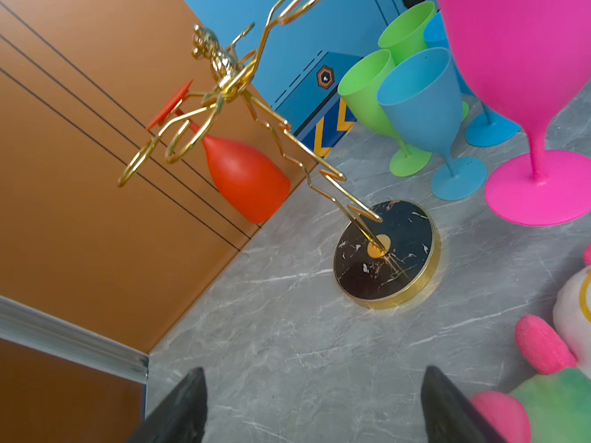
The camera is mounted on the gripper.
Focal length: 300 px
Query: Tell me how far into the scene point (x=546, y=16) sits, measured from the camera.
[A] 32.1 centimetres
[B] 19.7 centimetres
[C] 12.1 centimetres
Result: [C] 12.1 centimetres
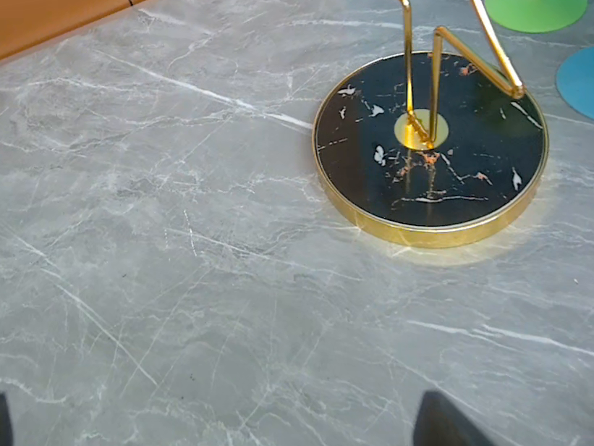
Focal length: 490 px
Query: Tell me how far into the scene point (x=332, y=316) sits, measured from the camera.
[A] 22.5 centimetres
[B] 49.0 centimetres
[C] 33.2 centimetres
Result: [C] 33.2 centimetres
